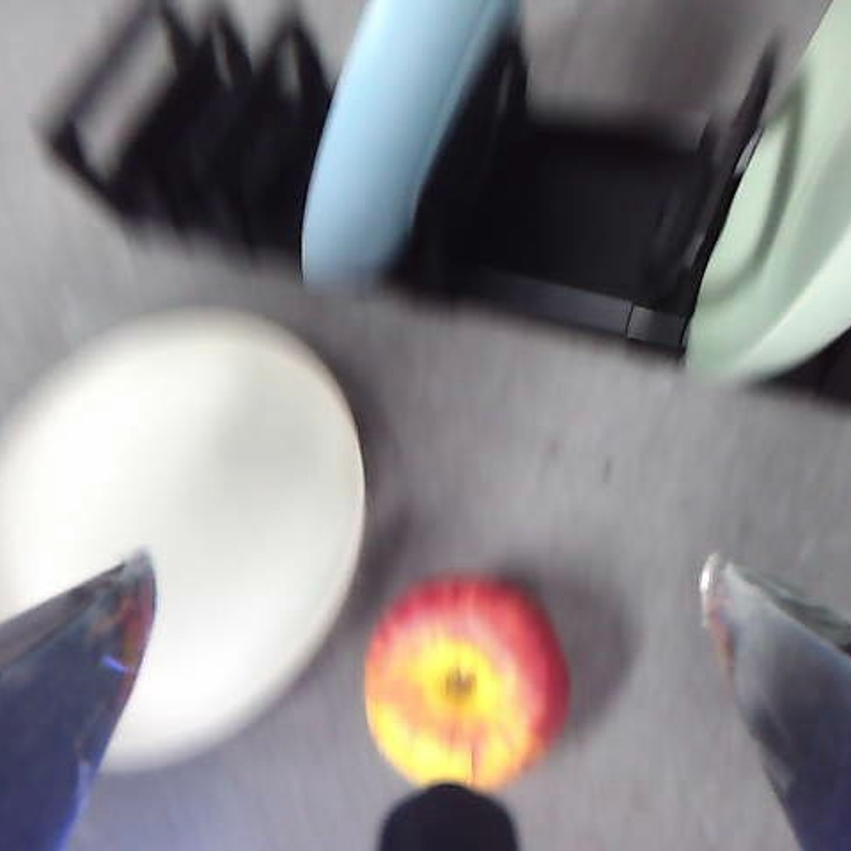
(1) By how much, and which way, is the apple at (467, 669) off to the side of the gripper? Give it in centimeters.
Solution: Best guess: 1.0 cm right.
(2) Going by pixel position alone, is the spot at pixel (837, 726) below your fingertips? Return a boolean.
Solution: True.
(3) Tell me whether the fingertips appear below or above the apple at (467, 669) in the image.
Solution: The fingertips appear above the apple at (467, 669) in the image.
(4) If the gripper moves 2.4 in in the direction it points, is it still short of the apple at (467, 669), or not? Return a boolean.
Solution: true
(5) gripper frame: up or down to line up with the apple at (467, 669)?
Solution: You'd move down.
